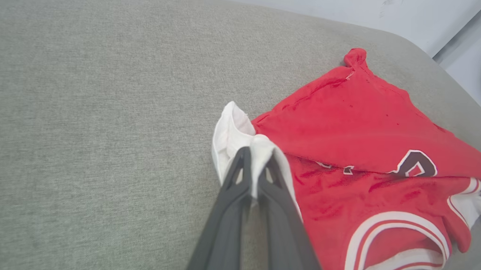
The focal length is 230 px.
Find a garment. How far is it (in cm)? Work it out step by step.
Location: (396, 185)
Opposite edges: (312, 81), (443, 264)
Size in the image = √((443 − 312)² + (264 − 81)²) = 225 px
Real size ≈ 24.4 cm
Depth = focal length × real size / size in the image = 230 × 24.4 / 225 = 24.9 cm
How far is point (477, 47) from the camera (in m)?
1.002
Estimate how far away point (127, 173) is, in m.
0.175
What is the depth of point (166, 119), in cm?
21.3
